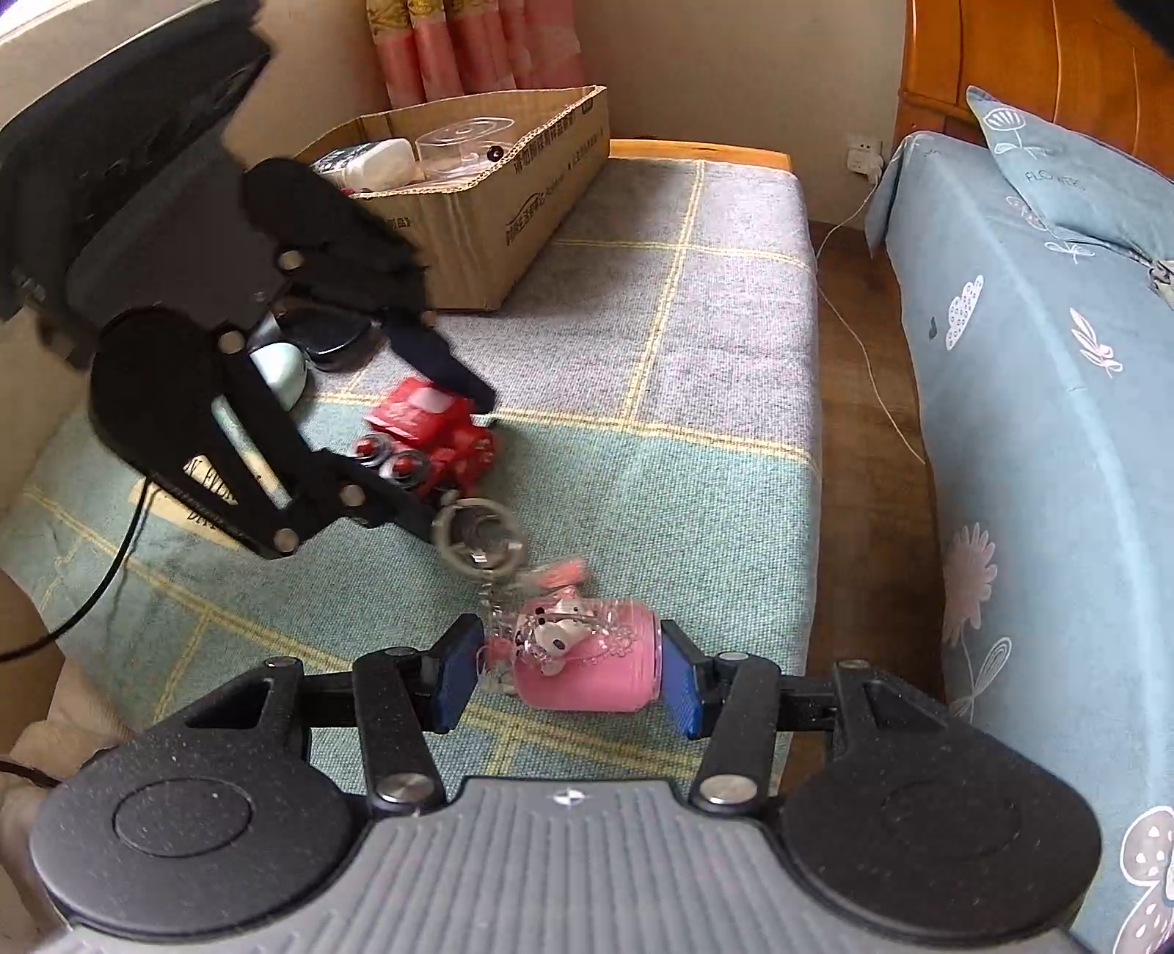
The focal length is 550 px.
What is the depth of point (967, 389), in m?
0.58
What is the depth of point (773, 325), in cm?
25.6
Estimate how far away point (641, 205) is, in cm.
34.8
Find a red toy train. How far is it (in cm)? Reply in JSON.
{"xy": [425, 445], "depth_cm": 19.5}
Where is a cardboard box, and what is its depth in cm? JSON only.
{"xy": [478, 233], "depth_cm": 24.3}
